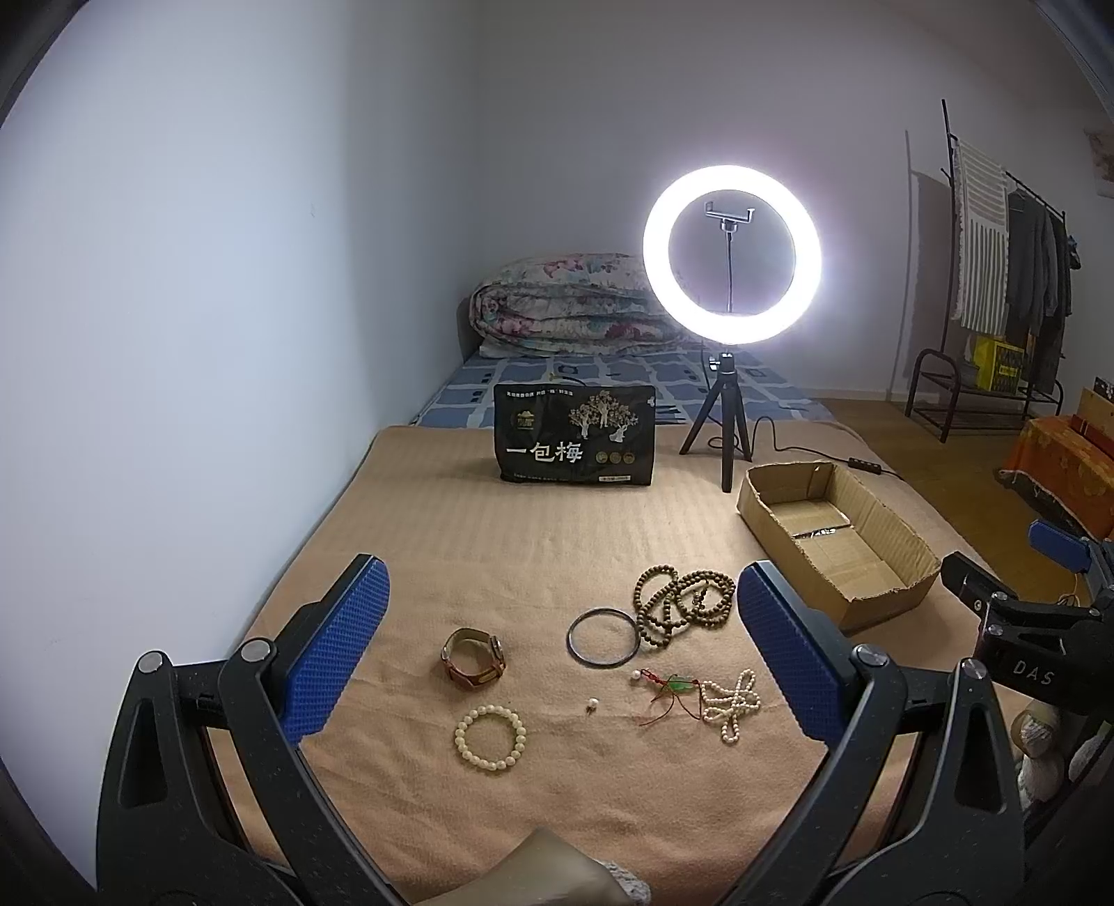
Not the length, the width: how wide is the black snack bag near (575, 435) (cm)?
14.7 cm.

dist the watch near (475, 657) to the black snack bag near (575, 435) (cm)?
34.8 cm.

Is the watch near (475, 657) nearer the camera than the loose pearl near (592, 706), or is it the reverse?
The loose pearl.

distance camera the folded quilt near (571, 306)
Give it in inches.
51.5 in.

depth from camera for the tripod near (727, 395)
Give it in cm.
60.6 cm.

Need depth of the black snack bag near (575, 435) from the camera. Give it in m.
0.617 m.

